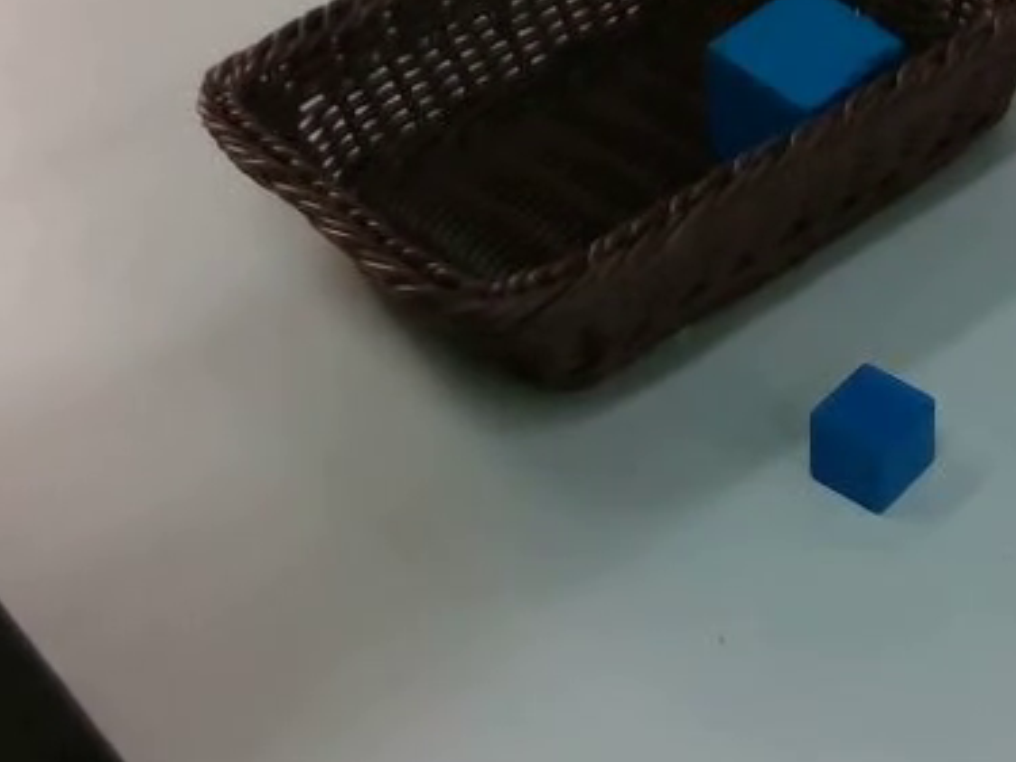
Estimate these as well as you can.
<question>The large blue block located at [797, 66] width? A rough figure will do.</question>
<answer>6 cm.</answer>
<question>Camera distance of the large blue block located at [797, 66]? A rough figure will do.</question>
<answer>56 cm.</answer>
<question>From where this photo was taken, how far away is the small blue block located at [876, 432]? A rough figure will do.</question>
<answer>50 cm.</answer>
